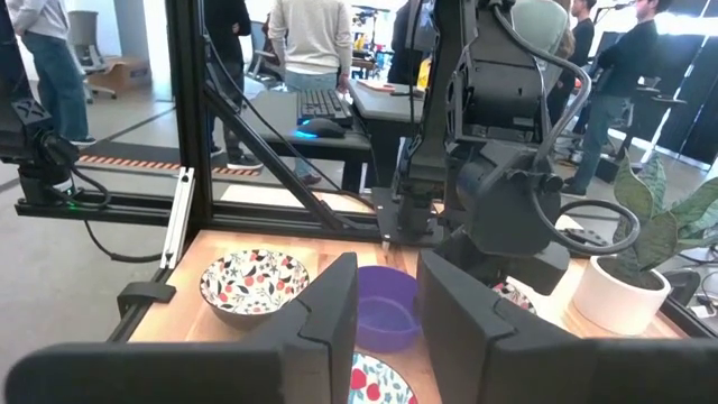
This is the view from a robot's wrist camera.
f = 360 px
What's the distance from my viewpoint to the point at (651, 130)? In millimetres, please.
About 3410 millimetres
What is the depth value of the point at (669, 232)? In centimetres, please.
About 42 centimetres
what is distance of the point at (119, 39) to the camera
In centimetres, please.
About 400 centimetres
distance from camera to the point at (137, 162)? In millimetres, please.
About 2888 millimetres
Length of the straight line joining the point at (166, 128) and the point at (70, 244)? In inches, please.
About 88 inches
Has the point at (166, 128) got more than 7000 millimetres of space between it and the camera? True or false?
False
